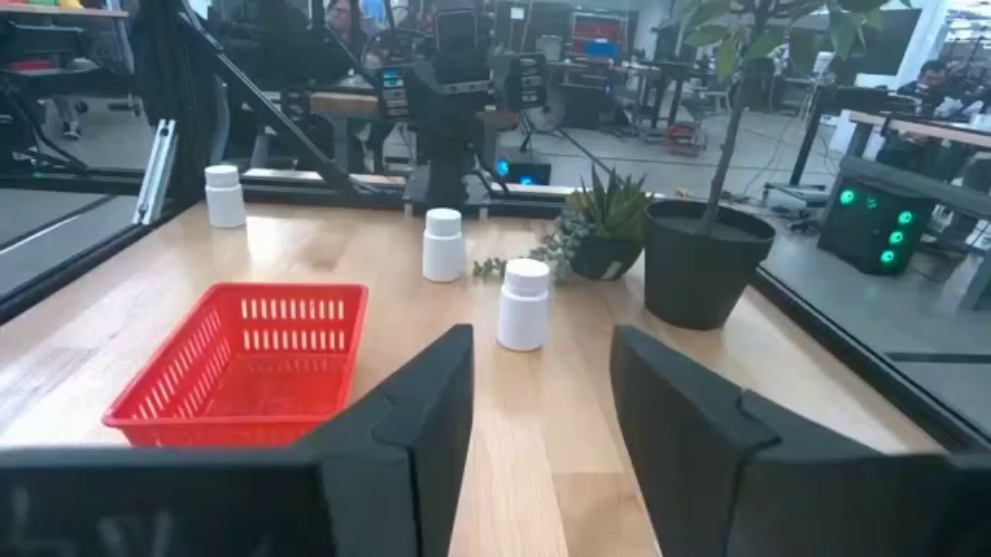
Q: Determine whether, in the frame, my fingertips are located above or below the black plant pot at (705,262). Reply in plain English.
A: In the frame, the fingertips are below the black plant pot at (705,262).
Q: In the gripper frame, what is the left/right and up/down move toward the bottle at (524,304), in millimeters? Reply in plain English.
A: Aligning the claw with the bottle at (524,304) in gripper coordinates takes 14 mm right and 105 mm down.
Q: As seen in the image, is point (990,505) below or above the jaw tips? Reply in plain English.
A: Point (990,505) appears below the jaw tips in the image.
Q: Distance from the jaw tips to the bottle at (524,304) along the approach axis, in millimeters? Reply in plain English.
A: The forward offset of the bottle at (524,304) from the gripper's fingertips along the gripper's pointing direction is 277 mm.
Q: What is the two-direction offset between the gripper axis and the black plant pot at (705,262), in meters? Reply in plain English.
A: The alignment correction needed for the black plant pot at (705,262) in the gripper frame is 0.177 m right and 0.085 m down.
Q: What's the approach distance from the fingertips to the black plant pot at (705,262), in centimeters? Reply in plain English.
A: The gripper's remaining advance to be level with the black plant pot at (705,262) is 32.6 cm.
